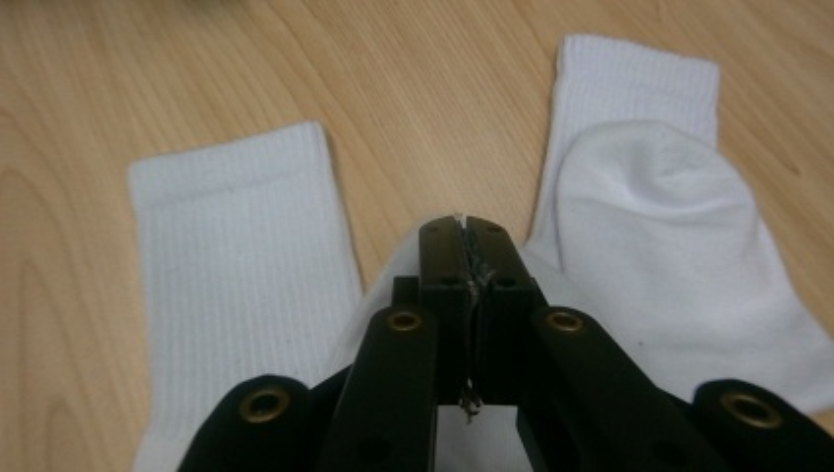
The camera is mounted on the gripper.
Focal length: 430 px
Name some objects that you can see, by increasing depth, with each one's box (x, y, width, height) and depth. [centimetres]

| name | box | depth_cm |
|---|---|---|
| white sock | [130, 124, 230, 348] | 14.7 |
| white sock | [555, 122, 279, 289] | 15.5 |
| white sock | [527, 35, 193, 234] | 18.5 |

